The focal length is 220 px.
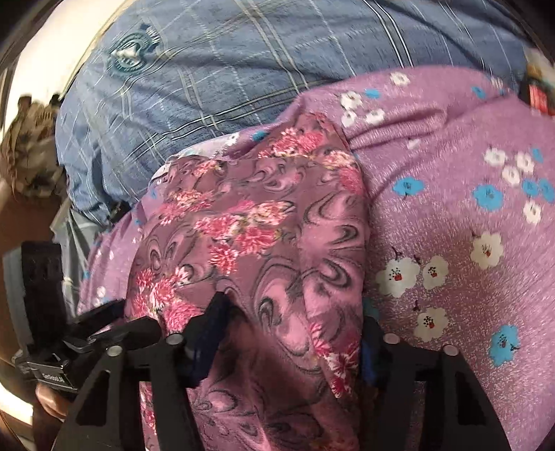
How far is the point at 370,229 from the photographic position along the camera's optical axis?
0.134 meters

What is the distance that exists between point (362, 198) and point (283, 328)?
83 millimetres

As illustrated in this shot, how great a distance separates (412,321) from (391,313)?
0.014 meters

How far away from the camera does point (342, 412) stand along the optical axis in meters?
0.062

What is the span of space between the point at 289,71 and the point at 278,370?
31.2 cm

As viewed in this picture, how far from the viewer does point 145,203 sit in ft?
1.209

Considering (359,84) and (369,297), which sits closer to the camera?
(369,297)

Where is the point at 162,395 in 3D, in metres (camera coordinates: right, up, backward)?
(-0.036, -0.051, -0.045)

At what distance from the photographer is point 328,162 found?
0.482 ft

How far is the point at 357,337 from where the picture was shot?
0.078 meters

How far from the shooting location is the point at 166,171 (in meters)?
0.341

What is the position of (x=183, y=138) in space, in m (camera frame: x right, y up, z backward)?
(-0.160, 0.151, -0.327)

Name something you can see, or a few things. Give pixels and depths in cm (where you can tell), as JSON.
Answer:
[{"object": "blue pillow", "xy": [240, 59], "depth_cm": 23.7}, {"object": "garment", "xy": [262, 244], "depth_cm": 11.4}, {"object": "purple sheet", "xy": [471, 216]}]

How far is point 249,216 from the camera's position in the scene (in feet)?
0.423

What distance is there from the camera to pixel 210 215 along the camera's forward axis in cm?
14.6

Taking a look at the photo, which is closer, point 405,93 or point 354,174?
point 354,174

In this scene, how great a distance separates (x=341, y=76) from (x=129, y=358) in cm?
32.6
